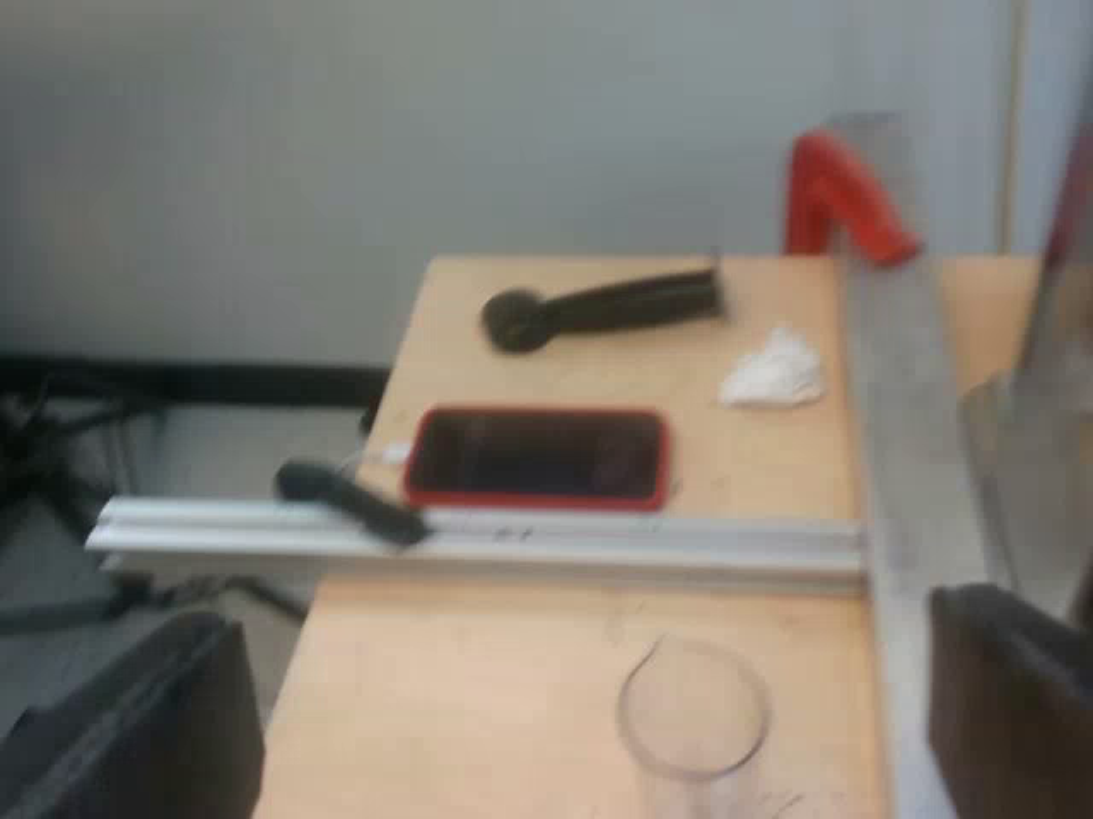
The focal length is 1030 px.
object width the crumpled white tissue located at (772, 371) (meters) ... 0.05
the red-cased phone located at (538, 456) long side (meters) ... 0.15
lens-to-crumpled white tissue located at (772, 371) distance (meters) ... 0.61
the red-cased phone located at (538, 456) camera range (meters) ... 0.59
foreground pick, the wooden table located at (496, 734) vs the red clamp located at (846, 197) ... wooden table
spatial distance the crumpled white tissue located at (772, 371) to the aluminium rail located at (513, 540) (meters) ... 0.19
